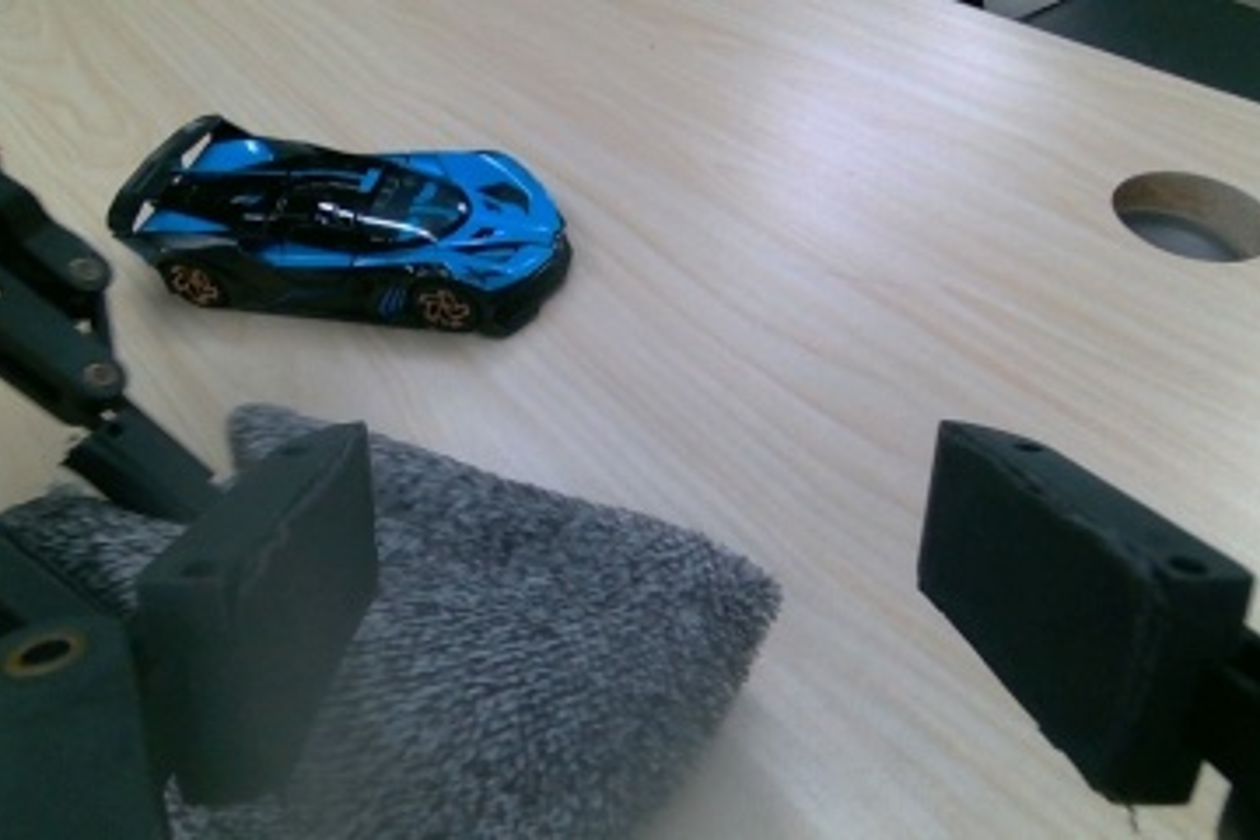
The object referred to as the car is roughly 15.5 cm long.
The actual distance between the grey cloth seen at column 544, row 670 and the car seen at column 278, row 225 is close to 17.4 cm.
